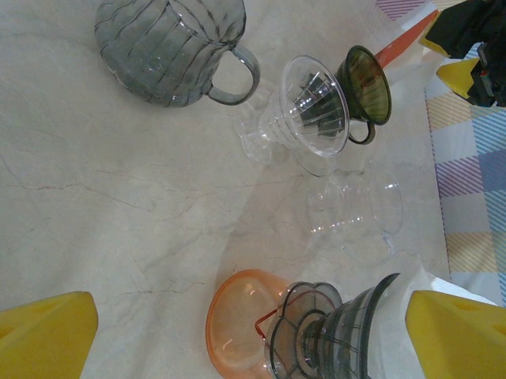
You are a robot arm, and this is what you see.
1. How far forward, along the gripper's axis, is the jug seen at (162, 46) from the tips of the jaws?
approximately 184 mm
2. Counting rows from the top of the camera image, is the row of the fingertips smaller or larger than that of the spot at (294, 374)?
smaller
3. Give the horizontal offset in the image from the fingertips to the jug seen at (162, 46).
left: 64 mm
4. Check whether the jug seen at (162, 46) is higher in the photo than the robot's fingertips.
yes
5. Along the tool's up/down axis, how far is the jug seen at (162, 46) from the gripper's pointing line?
up: 68 mm
